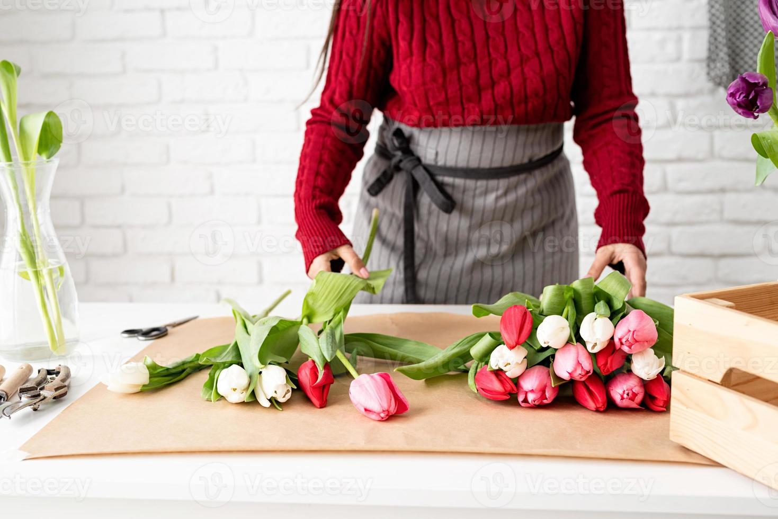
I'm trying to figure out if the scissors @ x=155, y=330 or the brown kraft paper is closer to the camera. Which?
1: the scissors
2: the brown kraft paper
2
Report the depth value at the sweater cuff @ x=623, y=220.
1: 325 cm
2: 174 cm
2
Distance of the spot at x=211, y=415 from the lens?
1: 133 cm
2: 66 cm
1
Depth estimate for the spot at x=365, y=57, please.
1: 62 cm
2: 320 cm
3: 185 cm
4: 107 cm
3
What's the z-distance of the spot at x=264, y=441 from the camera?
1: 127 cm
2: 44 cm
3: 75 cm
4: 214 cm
1
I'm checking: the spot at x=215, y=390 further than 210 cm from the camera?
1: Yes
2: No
2
